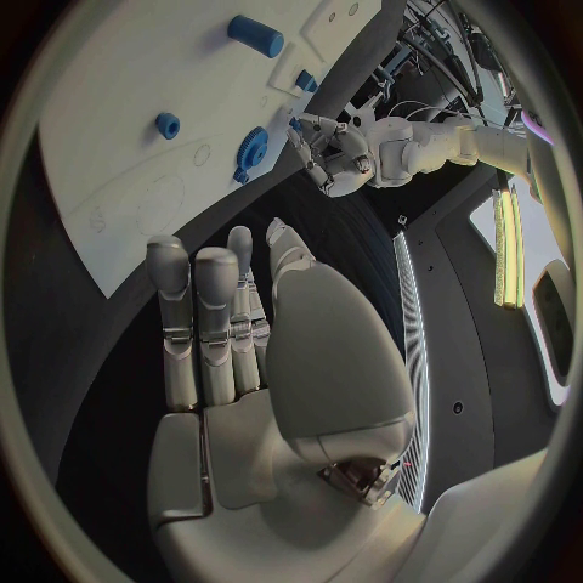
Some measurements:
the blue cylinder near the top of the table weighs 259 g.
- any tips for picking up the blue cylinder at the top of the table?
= grip it gently around its curved sides so it doesn't roll away.
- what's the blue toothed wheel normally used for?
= passing rotation between machine parts
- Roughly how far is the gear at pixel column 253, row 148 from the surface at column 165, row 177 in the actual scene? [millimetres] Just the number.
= 133
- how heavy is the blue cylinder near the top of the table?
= the blue cylinder weighs 259 g.
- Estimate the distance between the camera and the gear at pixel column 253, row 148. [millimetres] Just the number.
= 202
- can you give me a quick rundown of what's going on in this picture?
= a grey robot hand fills the foreground, seen through a round, fisheye-like view. behind it is a pale work surface with several blue parts on it, including a toothed wheel and a cylinder. a second robot hand and arm reach in from the right, next to the blue parts.
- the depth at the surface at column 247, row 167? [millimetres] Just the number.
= 222
